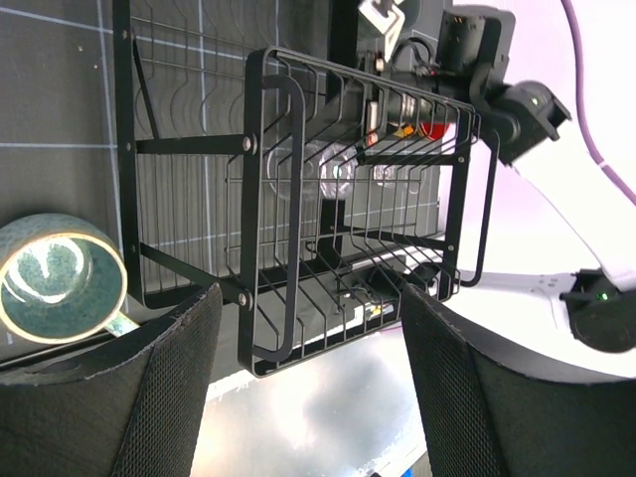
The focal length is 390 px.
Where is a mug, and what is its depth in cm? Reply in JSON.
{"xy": [63, 270], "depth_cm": 36.6}
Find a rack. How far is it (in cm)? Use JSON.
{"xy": [292, 198], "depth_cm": 22.5}
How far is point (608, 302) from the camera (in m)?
0.412
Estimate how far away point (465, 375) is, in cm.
8.2
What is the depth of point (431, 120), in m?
0.431
